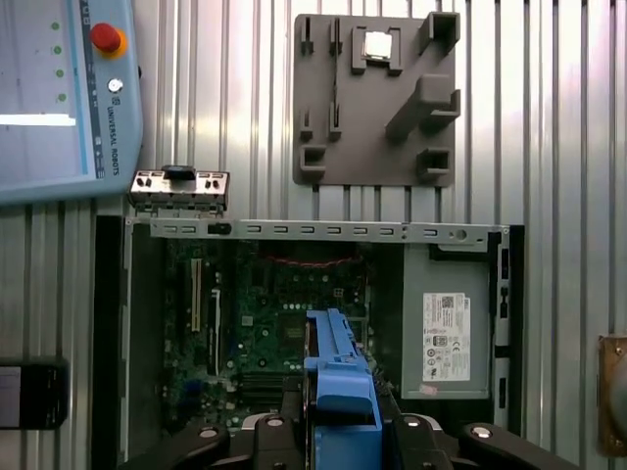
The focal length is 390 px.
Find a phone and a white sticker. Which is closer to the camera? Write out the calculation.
Phone: at (33, 384), depth ~ 46.3 cm
White sticker: at (445, 310), depth ~ 34.1 cm
Comparison: 34.1 < 46.3
Answer: white sticker
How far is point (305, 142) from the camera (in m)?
0.483
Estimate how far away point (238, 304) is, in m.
0.472
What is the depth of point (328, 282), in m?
0.477
